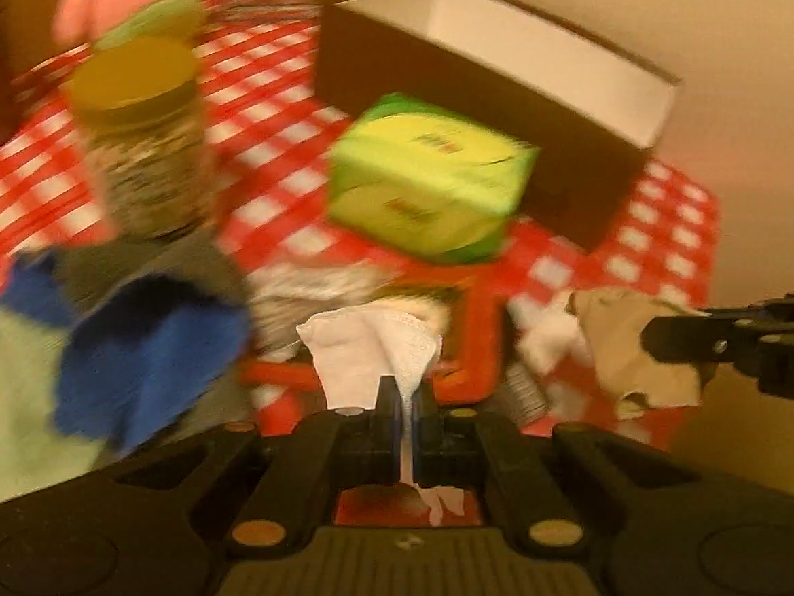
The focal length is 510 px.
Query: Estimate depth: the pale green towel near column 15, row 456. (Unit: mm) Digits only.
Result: 202
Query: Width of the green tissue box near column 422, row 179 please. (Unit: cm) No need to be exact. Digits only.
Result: 13
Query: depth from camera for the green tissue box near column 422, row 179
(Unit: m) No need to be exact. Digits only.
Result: 0.34
